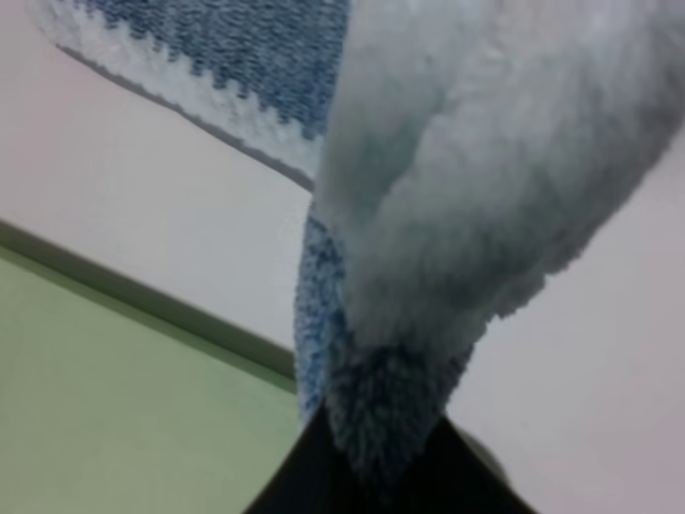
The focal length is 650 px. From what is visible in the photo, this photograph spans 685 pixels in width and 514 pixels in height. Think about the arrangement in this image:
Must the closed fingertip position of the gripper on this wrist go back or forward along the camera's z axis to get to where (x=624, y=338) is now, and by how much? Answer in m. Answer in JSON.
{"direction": "forward", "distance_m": 0.098}

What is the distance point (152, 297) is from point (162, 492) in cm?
12.2

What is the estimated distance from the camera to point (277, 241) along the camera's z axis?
25.7cm

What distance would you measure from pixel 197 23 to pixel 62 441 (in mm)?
251

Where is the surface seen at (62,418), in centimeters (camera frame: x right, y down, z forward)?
(-15.5, 8.5, 35.5)

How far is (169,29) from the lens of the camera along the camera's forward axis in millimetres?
237

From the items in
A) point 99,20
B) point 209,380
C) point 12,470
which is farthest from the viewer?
point 12,470

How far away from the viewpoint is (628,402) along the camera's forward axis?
23.1 centimetres

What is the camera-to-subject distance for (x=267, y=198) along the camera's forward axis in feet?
0.821

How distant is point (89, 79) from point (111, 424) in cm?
18.0

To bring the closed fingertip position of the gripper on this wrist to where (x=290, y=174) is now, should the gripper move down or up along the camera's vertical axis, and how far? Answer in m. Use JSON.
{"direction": "up", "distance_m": 0.063}

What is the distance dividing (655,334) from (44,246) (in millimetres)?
262

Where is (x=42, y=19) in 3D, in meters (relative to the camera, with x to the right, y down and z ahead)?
(-0.119, -0.094, 0.254)

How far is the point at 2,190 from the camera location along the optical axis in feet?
0.984

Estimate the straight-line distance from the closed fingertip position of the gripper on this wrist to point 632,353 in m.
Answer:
0.136

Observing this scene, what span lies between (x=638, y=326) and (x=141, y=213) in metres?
0.197

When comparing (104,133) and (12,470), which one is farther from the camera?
(12,470)

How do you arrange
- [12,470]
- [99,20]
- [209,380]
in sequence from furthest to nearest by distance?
[12,470] > [209,380] > [99,20]

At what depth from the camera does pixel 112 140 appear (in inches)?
10.46

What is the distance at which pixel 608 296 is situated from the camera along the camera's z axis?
0.713 feet

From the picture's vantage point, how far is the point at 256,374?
0.287m

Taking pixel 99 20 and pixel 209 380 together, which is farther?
pixel 209 380

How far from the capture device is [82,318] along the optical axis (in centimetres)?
31.4

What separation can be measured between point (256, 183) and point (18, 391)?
0.208 m

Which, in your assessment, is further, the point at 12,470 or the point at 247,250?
the point at 12,470

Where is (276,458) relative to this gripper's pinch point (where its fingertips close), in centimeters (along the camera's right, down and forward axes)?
(-3.7, 6.3, 18.4)

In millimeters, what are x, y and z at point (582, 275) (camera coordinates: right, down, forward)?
(78, 5, 217)
